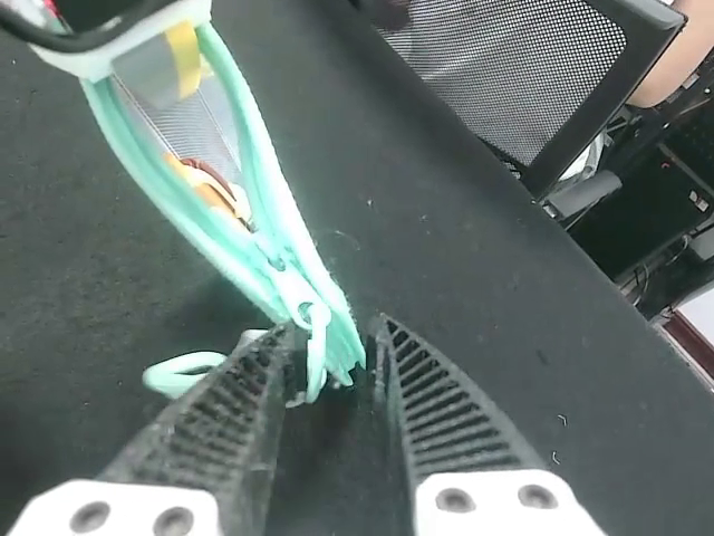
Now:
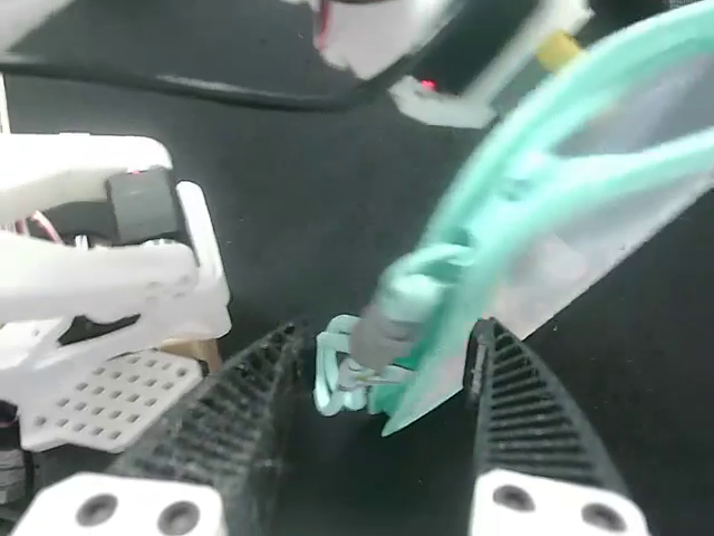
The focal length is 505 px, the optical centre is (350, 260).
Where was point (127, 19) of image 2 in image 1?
out of view
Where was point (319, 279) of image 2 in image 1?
[63, 341]
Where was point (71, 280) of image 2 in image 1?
out of view
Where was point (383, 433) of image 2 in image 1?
hidden
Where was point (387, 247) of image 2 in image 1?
[148, 293]
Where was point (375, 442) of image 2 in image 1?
hidden
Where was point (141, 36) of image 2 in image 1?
out of view
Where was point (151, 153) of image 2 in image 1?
out of view
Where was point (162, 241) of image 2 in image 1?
out of view
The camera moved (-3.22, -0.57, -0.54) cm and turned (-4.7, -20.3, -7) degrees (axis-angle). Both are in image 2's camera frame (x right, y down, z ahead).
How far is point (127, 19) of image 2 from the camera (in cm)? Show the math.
Same point in image 1: out of view, so can't triangulate
Depth by eye ≈ 39.6 cm
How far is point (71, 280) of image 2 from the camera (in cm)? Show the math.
Same point in image 1: out of view, so can't triangulate
Depth by eye ≈ 12.3 cm
